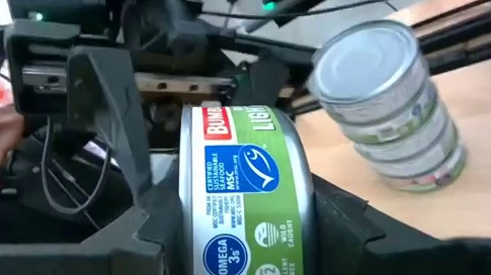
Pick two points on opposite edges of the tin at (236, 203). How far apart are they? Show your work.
Actual size ≈ 3.0 cm
Endpoints: (190, 203), (309, 203)
Size in pixels = 309 − 190 = 119 px
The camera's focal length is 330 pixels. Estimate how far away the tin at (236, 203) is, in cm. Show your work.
Distance = focal length × actual size ÷ size in pixels = 330 × 3.0 ÷ 119 = 8.3 cm
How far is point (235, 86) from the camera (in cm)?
20.9
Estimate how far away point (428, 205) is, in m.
0.308
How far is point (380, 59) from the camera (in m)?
0.241
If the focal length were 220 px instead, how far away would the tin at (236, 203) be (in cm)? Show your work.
Distance = focal length × actual size ÷ size in pixels = 220 × 3.0 ÷ 119 = 5.5 cm
